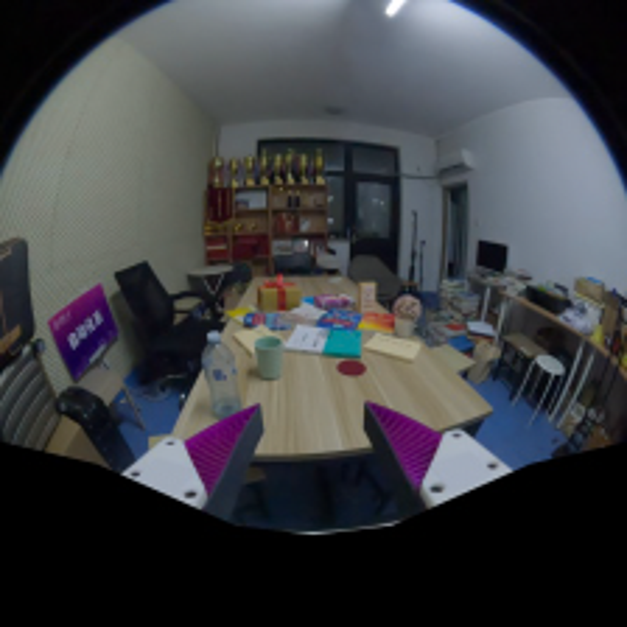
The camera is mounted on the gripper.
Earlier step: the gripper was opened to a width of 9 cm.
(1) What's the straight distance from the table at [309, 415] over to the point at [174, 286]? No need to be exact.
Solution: A string stretched from the table at [309, 415] to the point at [174, 286] would measure 2.6 metres.
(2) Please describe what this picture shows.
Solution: The picture shows a cluttered room seen from between two gripper jaws with purple inner surfaces, with a wooden table holding assorted items in front, chairs around it, and shelves of trophies at the back.
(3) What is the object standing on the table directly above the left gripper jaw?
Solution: It is a clear plastic bottle.
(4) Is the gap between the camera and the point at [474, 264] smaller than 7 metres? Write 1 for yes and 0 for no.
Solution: 1
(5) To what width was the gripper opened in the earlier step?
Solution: 9 cm
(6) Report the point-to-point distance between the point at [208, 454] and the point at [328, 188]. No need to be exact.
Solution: The segment joining the point at [208, 454] and the point at [328, 188] has a length of 4.1 metres.
